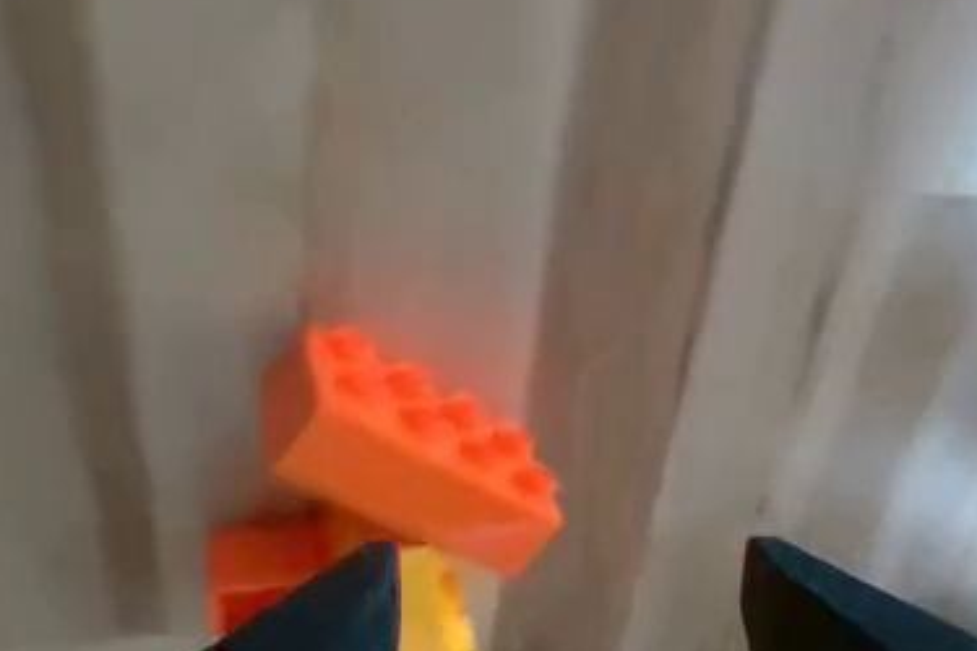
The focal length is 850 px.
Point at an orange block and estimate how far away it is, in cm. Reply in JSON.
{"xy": [394, 449], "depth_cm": 16.1}
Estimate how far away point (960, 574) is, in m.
0.310
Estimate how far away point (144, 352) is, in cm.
17.1
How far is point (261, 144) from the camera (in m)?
0.156
